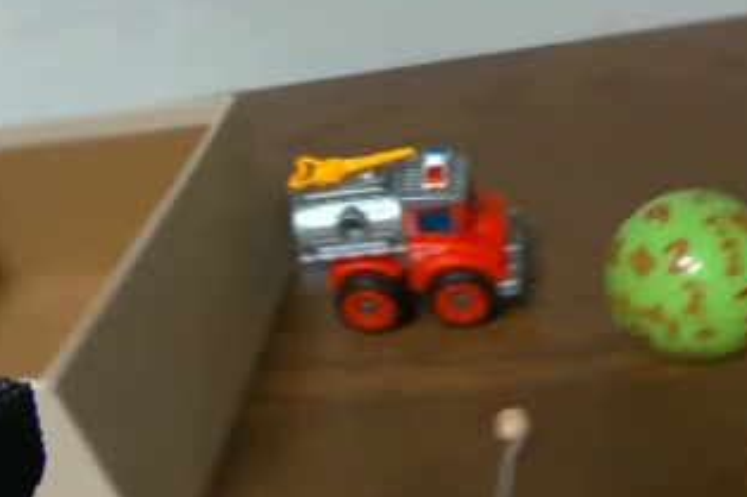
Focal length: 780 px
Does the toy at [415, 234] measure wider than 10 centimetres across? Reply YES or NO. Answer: NO
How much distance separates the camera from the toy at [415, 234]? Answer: 33.6 centimetres
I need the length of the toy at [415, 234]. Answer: 10.4 centimetres
